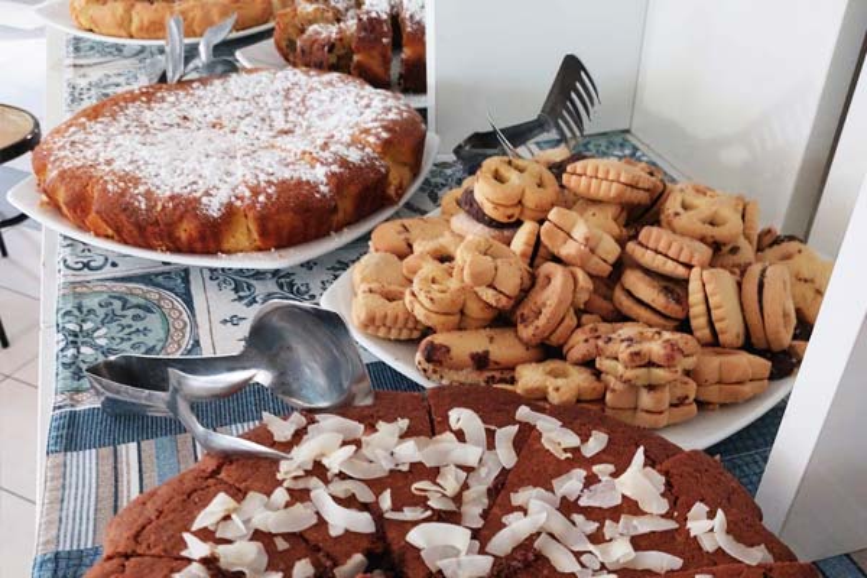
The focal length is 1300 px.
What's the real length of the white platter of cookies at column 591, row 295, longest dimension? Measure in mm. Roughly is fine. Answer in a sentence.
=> It measures roughly 276 millimeters.
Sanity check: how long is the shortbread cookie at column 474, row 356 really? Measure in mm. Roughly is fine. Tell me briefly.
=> Probably 74 millimeters.
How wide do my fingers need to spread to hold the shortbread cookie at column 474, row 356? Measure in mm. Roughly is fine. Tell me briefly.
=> Just about 30 millimeters.
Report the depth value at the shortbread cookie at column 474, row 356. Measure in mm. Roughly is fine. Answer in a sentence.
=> It's about 742 millimeters away.
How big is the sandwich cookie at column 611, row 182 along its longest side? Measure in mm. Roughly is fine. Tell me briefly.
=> Around 60 millimeters long.
